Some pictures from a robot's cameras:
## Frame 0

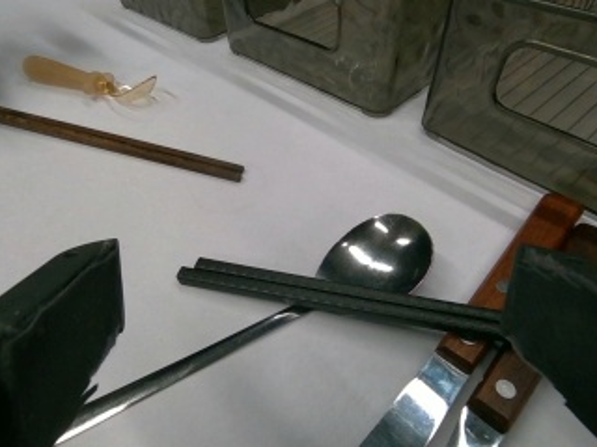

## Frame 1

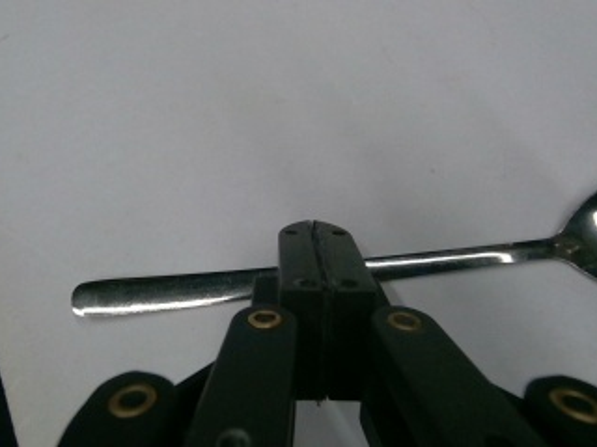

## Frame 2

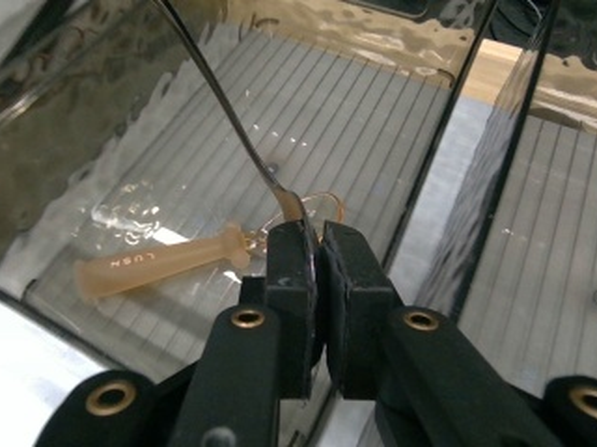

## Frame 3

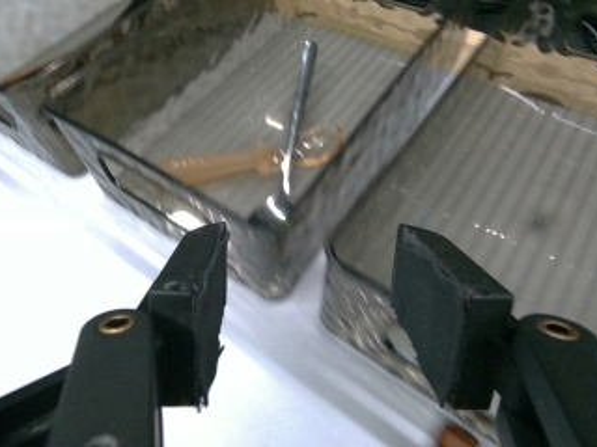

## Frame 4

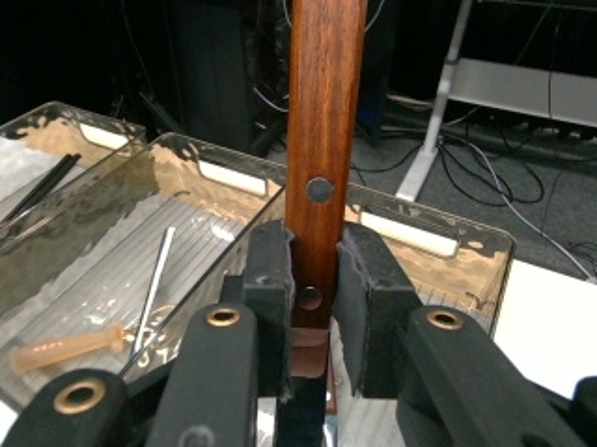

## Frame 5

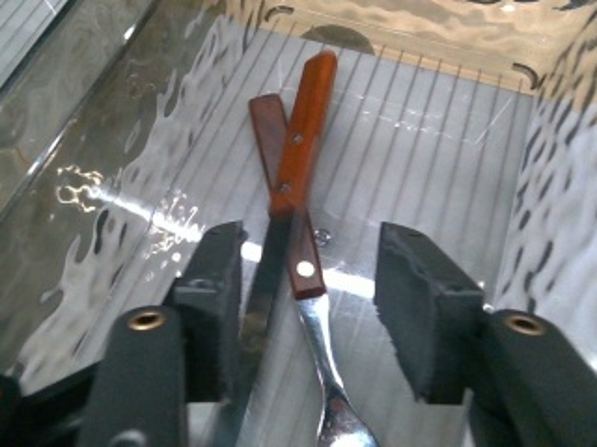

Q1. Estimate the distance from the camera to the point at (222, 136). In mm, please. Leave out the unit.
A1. 194

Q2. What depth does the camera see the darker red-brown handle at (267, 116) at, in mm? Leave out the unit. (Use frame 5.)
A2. 190

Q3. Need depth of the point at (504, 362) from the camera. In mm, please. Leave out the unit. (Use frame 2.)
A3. 184

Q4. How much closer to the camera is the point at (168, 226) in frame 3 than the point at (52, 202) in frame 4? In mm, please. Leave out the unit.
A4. 106

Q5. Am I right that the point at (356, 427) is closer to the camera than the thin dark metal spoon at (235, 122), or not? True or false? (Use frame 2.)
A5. true

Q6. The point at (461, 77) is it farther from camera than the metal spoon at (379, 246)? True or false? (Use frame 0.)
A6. true

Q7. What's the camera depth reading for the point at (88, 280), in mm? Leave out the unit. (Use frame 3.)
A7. 232

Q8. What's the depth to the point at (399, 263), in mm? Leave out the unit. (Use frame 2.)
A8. 205

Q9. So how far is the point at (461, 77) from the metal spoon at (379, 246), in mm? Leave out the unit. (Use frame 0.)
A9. 97

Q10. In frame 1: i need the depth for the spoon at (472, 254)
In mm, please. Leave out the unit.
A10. 114

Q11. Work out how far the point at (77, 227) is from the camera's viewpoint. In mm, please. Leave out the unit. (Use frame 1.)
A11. 118

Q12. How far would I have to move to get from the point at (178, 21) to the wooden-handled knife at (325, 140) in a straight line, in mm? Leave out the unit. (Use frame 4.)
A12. 1413

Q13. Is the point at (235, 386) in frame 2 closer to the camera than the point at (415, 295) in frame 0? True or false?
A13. true

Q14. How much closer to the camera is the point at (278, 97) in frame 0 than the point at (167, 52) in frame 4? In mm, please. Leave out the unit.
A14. 1103

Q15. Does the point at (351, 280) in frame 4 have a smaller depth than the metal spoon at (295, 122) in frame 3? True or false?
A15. true

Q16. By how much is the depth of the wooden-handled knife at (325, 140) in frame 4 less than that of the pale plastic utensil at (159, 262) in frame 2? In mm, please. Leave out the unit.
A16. 102

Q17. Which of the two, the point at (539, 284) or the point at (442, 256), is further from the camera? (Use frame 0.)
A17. point at (442, 256)

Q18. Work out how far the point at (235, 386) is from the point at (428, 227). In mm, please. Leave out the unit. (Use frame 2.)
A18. 180

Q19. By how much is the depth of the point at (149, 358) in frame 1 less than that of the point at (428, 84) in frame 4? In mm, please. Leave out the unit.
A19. 1671

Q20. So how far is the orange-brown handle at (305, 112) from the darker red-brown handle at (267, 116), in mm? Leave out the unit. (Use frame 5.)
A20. 18

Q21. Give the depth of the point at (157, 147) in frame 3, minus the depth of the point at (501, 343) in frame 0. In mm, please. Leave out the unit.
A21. 145

